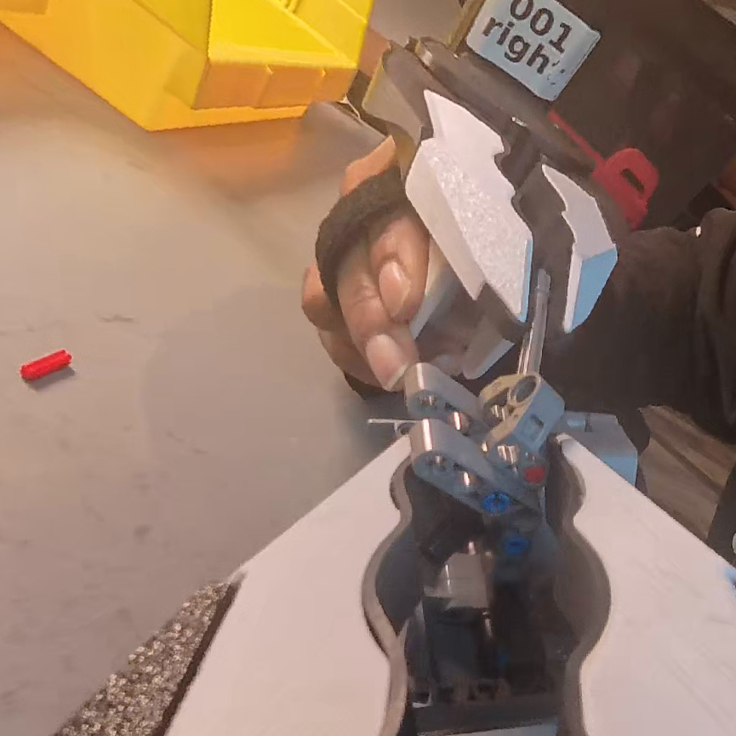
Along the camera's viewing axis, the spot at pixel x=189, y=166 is 0.40 m out.
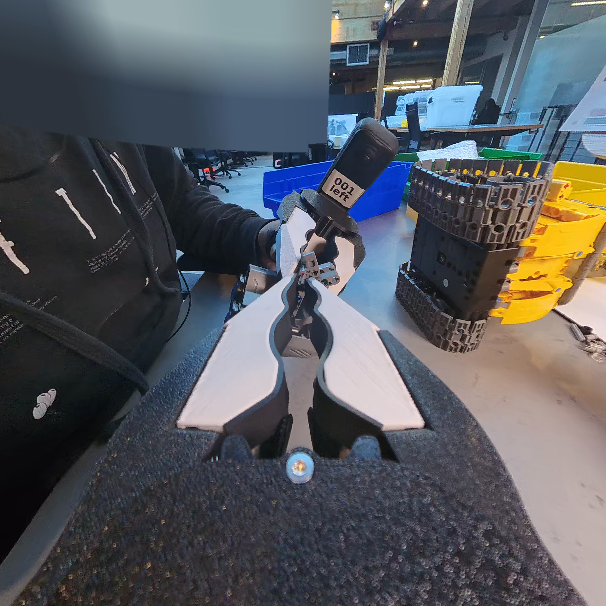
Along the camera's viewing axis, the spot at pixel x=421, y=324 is 0.27 m out.
